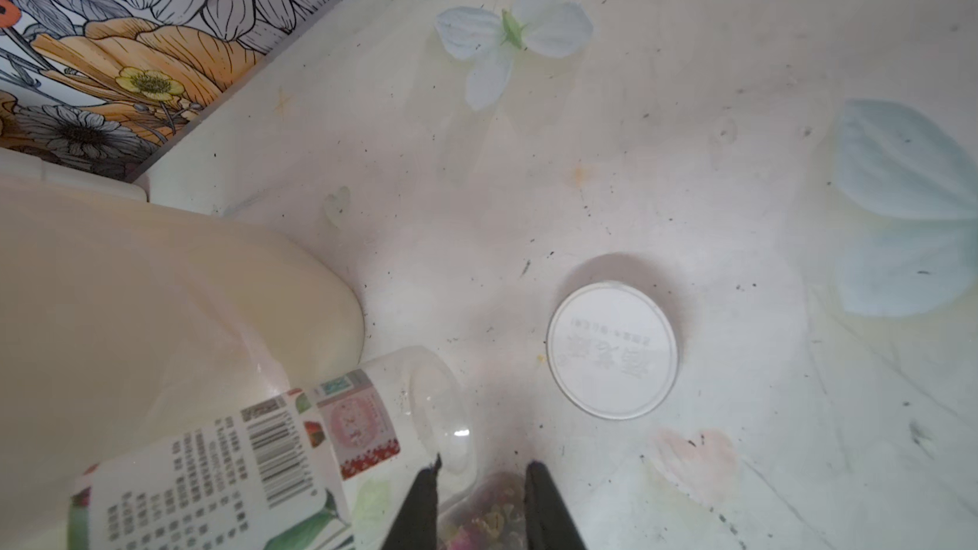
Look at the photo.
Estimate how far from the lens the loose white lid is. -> 8 inches.
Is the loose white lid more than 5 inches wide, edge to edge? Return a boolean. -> False
